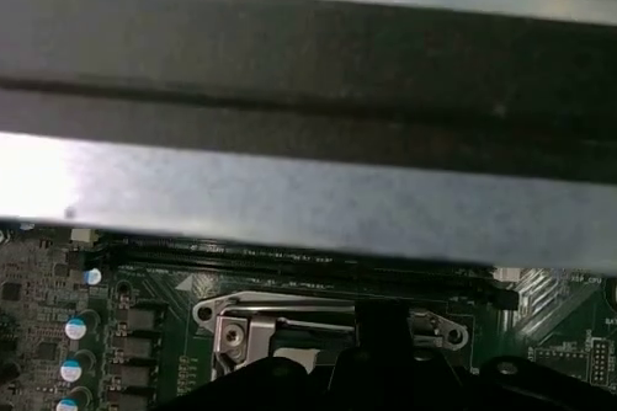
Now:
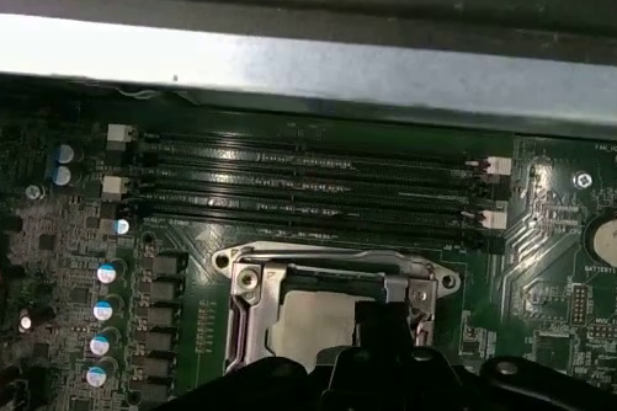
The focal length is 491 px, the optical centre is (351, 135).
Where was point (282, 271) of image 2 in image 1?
[271, 325]
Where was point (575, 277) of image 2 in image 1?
[595, 331]
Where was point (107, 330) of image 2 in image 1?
[77, 390]
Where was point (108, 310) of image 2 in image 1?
[77, 370]
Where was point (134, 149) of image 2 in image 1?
hidden
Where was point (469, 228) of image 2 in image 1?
[478, 277]
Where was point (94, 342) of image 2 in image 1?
[60, 406]
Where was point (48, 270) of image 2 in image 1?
[12, 322]
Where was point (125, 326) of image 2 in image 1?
[96, 386]
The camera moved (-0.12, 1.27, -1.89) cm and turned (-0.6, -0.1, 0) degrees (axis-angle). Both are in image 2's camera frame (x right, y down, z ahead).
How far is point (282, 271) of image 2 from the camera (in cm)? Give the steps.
Match in image 1: (271, 325)
Lens distortion: small
With the camera's turn undone = (271, 325) rotated by (0.6, 0.1, 0) degrees = (272, 319)
Disparity in y = 319 - 271 = 48 px
Pixels from centre = 319 - 135 = 184 px
Depth = (focal length * move down - pixels from centre * move ahead) / disparity = (491 * 1.27 - 184 * (-1.89)) / 48 = (623.57 - (-347.76)) / 48 = 971.33 / 48 = 20.2 cm
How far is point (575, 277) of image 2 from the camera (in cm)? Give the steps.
Match in image 1: (595, 331)
Lens distortion: small
With the camera's turn undone = (595, 331) rotated by (0.6, 0.1, 0) degrees = (595, 325)
Disparity in y = 325 - 277 = 48 px
Pixels from centre = 325 - 135 = 190 px
Depth = (focal length * move down - pixels from centre * move ahead) / disparity = (491 * 1.27 - 190 * (-1.89)) / 48 = (623.57 - (-359.1)) / 48 = 982.67 / 48 = 20.5 cm
